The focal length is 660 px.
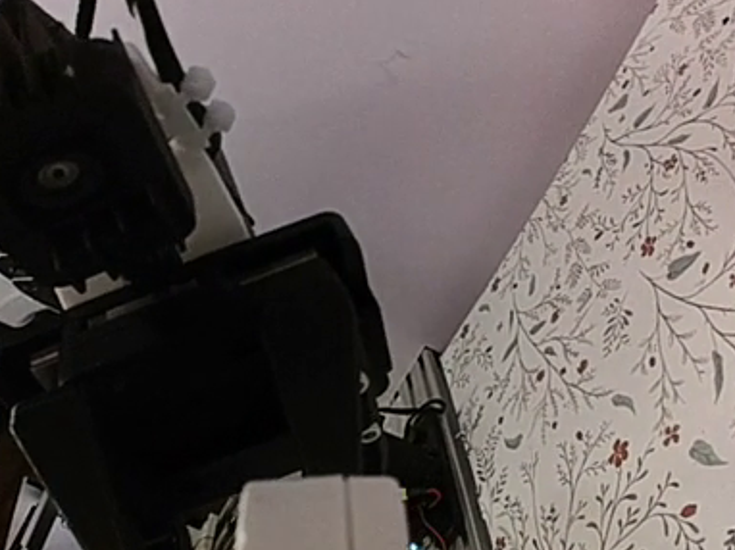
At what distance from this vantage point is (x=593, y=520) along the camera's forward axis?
385 mm

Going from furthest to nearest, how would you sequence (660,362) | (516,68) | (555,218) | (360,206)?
(360,206) → (516,68) → (555,218) → (660,362)

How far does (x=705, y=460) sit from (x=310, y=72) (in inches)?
21.48

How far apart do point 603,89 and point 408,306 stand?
0.348 m

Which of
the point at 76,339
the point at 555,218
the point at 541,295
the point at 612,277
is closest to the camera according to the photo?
the point at 76,339

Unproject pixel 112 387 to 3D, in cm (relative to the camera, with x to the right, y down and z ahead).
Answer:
(-5.8, 2.5, 14.0)

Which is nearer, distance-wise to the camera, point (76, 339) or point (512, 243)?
point (76, 339)

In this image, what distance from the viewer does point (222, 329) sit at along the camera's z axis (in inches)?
5.67

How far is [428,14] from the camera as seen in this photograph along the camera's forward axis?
672 millimetres

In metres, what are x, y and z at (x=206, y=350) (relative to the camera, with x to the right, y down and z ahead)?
(-0.036, 0.017, 0.146)

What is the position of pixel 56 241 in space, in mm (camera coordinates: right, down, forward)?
(-55, -7, 108)

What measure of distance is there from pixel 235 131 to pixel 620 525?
556mm

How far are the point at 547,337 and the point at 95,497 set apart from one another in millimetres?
481

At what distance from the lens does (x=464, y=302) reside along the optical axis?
2.611ft

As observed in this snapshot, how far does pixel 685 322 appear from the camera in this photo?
0.395 meters

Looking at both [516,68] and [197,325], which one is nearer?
[197,325]

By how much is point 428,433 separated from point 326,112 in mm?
361

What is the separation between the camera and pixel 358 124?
71.3 cm

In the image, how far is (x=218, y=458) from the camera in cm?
16.5

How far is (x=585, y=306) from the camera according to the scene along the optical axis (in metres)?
0.520

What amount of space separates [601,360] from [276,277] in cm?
37.9

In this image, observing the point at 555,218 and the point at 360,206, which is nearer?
the point at 555,218

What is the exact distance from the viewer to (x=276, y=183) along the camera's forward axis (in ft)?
2.410
